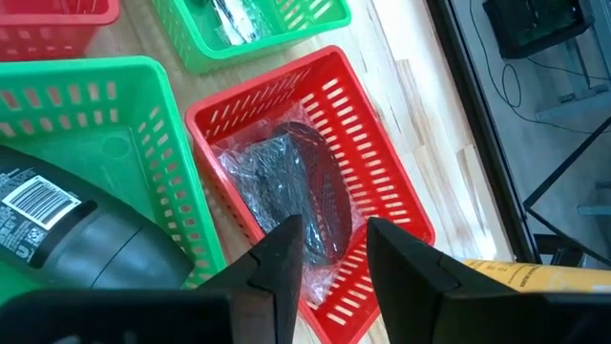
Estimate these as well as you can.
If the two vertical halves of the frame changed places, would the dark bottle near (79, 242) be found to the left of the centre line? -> no
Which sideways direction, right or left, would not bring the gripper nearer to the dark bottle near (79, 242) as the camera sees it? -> right
